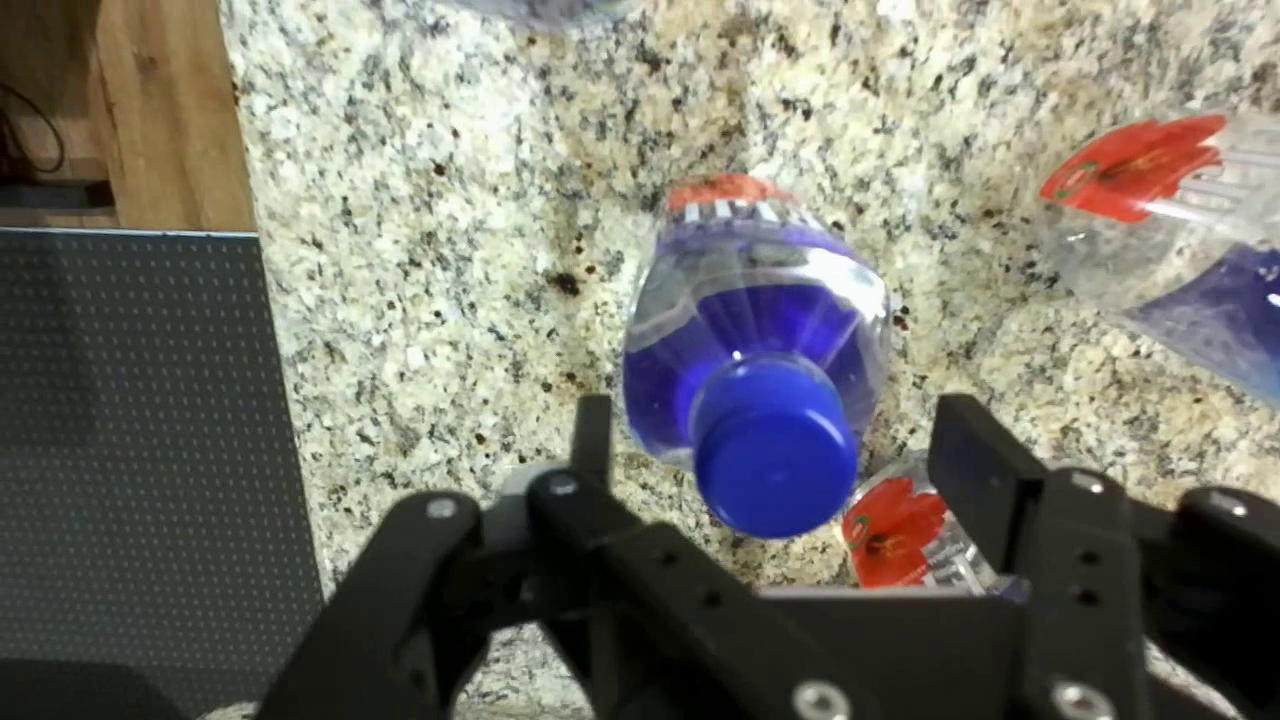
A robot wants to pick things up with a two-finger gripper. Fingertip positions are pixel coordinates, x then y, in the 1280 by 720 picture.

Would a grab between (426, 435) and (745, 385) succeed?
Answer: No

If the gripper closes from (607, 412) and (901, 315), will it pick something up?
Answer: Yes

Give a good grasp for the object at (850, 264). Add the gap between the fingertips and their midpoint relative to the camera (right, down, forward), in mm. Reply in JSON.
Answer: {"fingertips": [[614, 379], [908, 372]], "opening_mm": 63, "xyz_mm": [25, 3, 159]}

